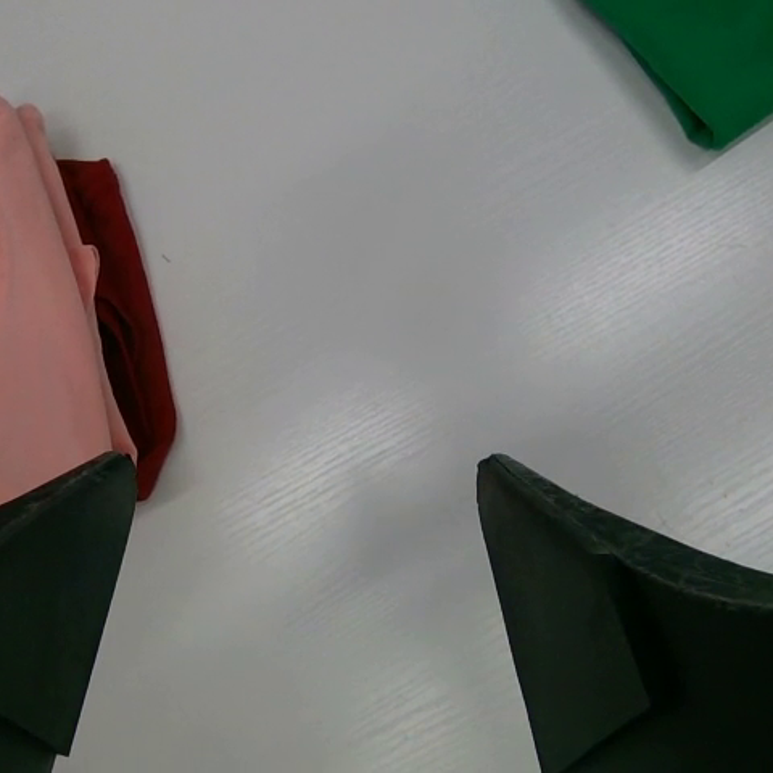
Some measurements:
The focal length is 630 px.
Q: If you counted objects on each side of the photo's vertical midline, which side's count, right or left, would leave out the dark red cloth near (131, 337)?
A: right
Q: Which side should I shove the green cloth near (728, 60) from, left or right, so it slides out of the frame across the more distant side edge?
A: right
